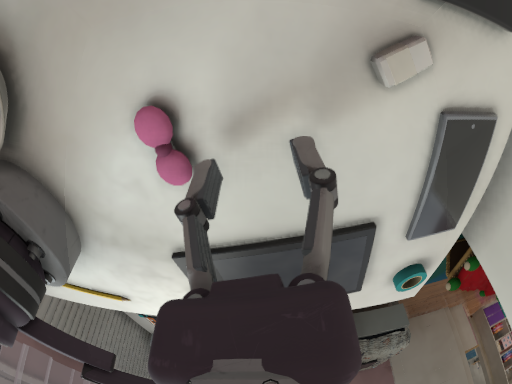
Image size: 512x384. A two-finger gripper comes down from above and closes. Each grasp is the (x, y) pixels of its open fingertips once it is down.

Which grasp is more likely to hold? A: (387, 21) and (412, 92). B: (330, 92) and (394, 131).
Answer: A

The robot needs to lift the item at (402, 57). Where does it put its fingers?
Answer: [[386, 28], [409, 88]]

